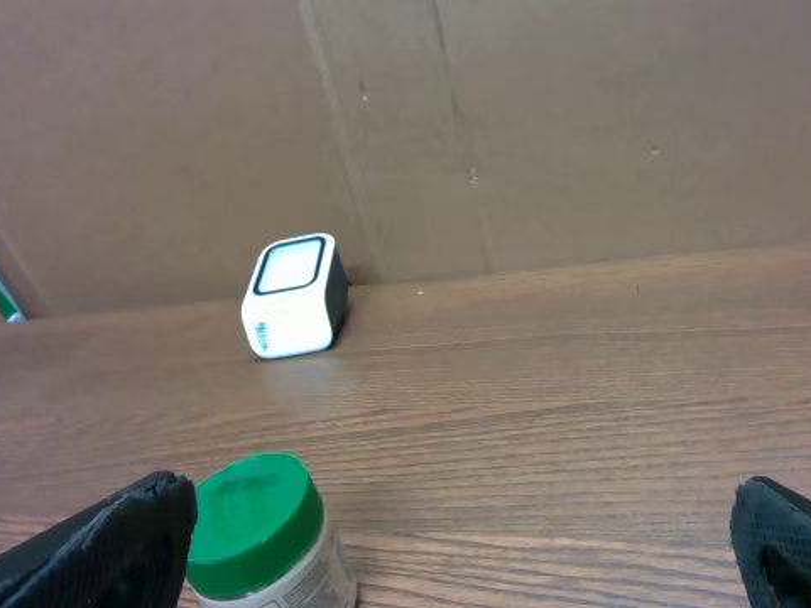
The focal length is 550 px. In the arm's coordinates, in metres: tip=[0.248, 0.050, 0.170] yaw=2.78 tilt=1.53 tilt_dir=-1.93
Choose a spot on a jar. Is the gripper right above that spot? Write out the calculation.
Jar: at (261, 532)
Where the gripper would land: below the image
Error right in the image ≈ -0.116 m
Error up in the image ≈ 0.096 m
Image right, in the arm's axes = (cos(yaw), sin(yaw)) = (cos(2.78), sin(2.78)) = (-0.935, 0.354)
Image up, in the arm's axes = (-sin(yaw), cos(yaw)) = (-0.354, -0.935)
Move = error right × image right + error up × image up = -0.116 × (-0.935, 0.354) + 0.096 × (-0.354, -0.935) = (0.074, -0.131) m
Goal = tip + move = (0.248, 0.050) + (0.074, -0.131) = (0.322, -0.081) m
Length of the move = √(0.074² + (-0.131)²) = 0.150 m
Lined up (within 0.02 m)? 0.150 ≥ 0.02, so no
